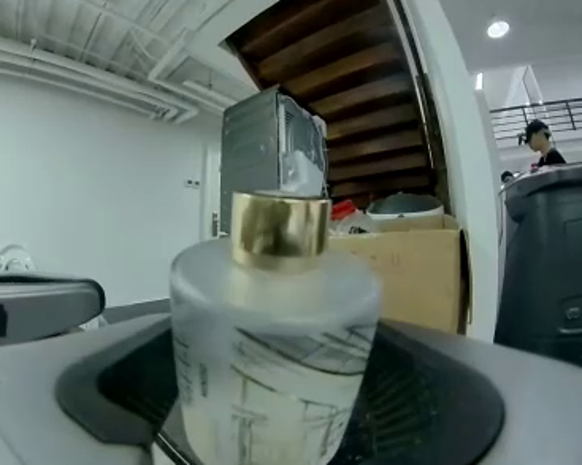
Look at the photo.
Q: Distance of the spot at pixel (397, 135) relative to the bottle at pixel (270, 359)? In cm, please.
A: Straight line: 242.9 cm.
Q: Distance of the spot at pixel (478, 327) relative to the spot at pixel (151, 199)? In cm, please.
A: Straight line: 291.1 cm.
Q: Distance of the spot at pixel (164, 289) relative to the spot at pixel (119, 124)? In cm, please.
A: Straight line: 196.0 cm.
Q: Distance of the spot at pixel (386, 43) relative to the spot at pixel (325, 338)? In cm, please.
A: Straight line: 205.0 cm.
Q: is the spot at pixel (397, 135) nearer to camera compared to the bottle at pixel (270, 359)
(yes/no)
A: No.
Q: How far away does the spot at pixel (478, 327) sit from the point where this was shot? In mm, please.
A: Maybe 652 mm.
